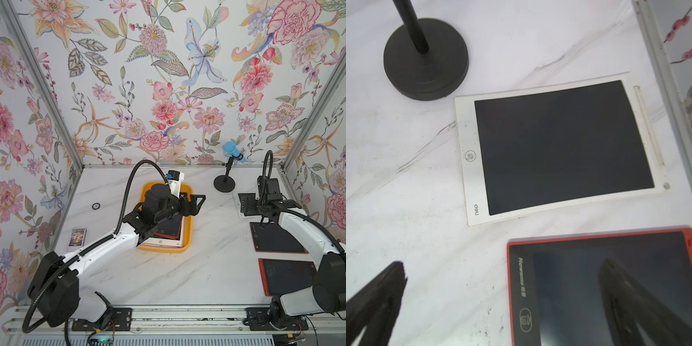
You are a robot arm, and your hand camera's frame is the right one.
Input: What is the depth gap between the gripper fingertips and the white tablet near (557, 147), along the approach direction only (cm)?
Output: Something like 17.4 centimeters.
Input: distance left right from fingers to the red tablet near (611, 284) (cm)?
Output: 5.0 centimeters right, more or less.
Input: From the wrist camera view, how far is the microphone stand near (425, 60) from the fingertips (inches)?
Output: Estimated at 10.2 inches.
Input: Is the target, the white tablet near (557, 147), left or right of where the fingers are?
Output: My answer: right.
